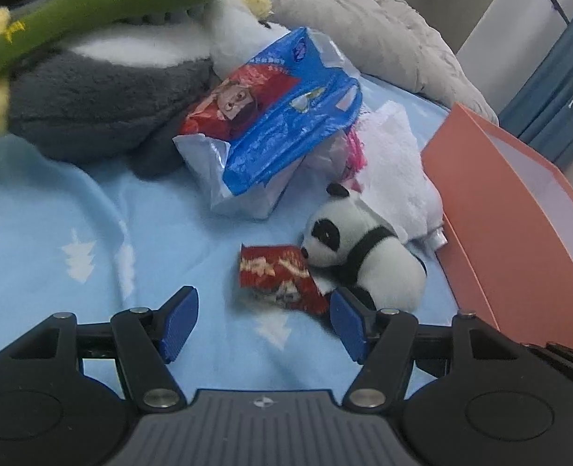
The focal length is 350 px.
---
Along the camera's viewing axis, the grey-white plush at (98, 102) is 17.4cm out.
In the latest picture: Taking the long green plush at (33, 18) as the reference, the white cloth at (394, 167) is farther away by 16.9cm.
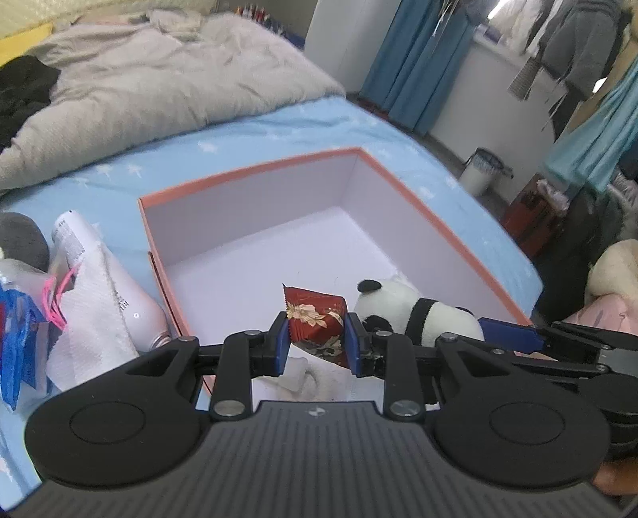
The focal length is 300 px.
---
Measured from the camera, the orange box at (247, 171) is 32.4cm away.
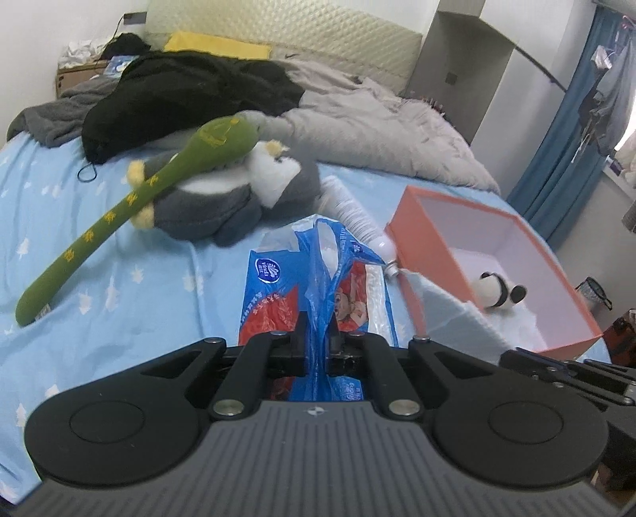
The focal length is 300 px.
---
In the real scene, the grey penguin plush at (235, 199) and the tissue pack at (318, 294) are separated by 31.1cm, point to point.
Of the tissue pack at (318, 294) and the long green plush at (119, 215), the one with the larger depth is the long green plush.
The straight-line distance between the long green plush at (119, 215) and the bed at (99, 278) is 8.9cm.
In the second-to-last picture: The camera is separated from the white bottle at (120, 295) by 25.1cm.
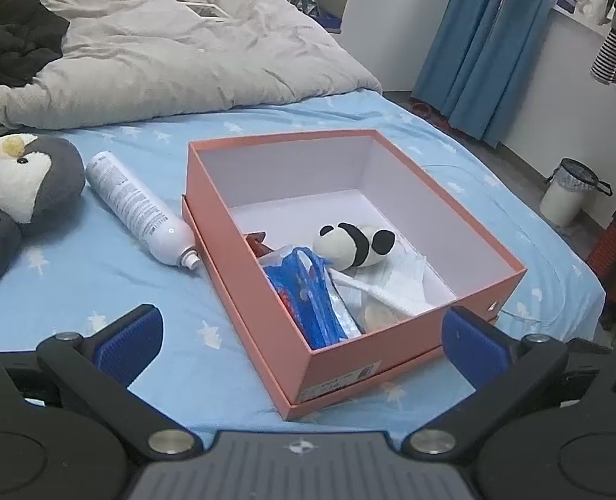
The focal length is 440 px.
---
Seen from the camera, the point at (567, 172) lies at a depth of 188.4cm.
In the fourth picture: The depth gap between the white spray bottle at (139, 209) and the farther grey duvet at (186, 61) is 23.7cm.
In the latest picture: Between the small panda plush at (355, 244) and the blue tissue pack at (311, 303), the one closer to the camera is the blue tissue pack.
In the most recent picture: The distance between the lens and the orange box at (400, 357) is 44.8cm.
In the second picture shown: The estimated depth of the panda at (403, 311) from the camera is 18.7cm.
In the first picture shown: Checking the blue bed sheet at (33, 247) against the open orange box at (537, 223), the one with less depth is the blue bed sheet.
